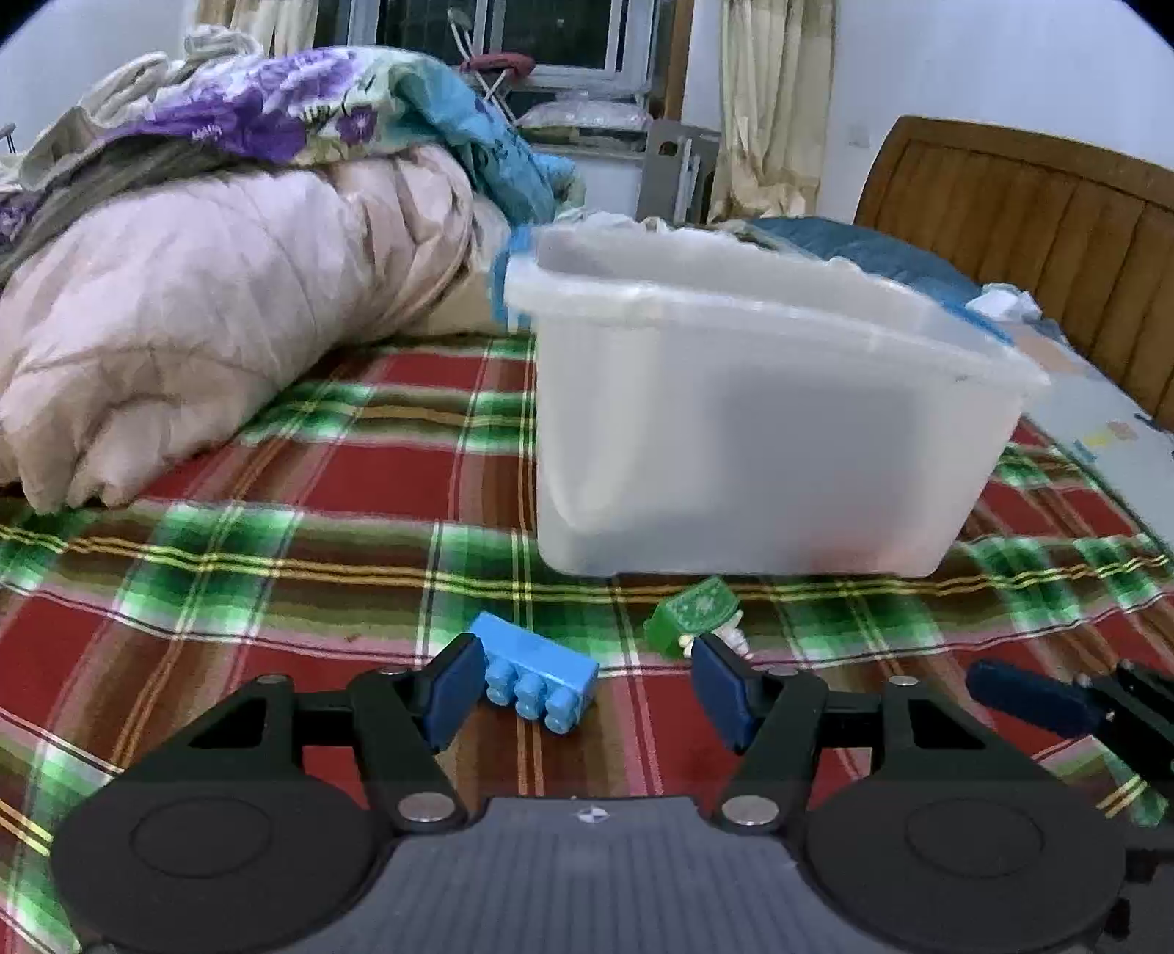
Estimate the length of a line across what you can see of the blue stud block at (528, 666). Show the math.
True size ≈ 2.6 cm
Endpoints: (513, 703), (541, 637)
Apparent size = sqrt((541 - 513)^2 + (703 - 637)^2) = 72 px
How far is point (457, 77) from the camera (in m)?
0.422
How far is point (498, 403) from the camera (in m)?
0.395
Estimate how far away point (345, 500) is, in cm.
28.0
